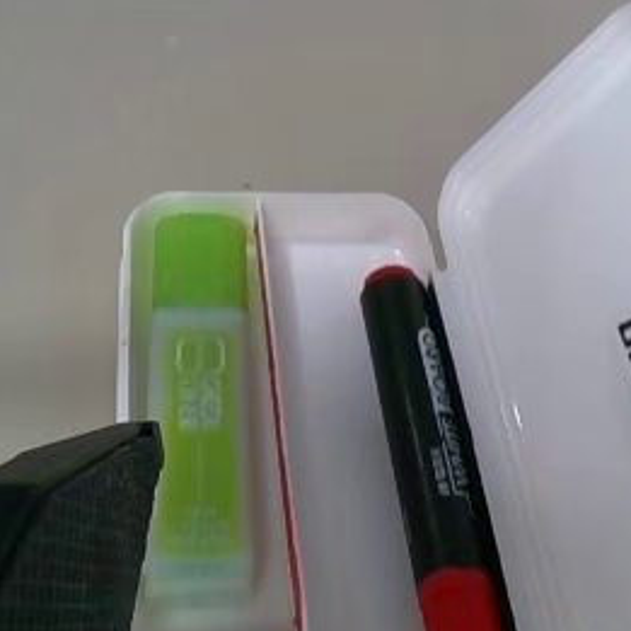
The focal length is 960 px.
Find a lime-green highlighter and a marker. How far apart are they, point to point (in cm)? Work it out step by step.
Lime-green highlighter: pixel (199, 530), depth: about 22.3 cm
Marker: pixel (419, 407), depth: about 24.9 cm
Gap in the image plane: about 5.9 cm
Depth gap = 24.9 - 22.3 = 2.6 cm
Straight-line distance = sqrt(gap in the image plane^2 + depth gap^2) = sqrt(5.9^2 + 2.6^2) = 6.4 cm
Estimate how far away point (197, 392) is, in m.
0.243
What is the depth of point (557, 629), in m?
0.218
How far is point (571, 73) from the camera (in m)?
0.257
